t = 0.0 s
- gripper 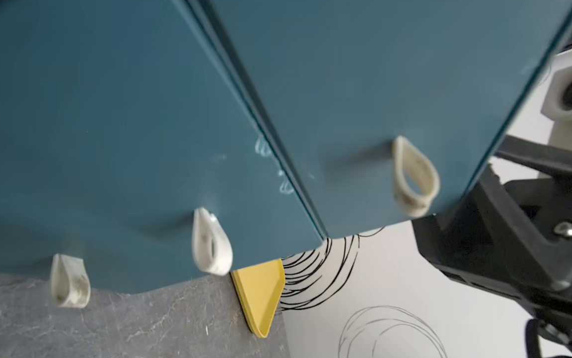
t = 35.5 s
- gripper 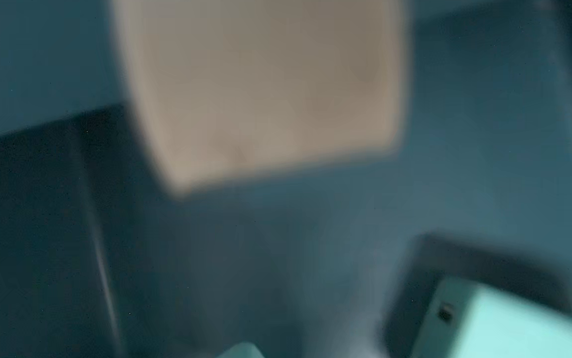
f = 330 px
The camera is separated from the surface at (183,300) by 0.127 m.
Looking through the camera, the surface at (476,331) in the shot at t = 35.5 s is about 0.096 m away.
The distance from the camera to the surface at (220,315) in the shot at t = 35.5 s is 0.126 m.
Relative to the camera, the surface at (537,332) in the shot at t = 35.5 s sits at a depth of 0.095 m.
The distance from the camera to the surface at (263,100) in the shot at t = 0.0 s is 0.083 m.
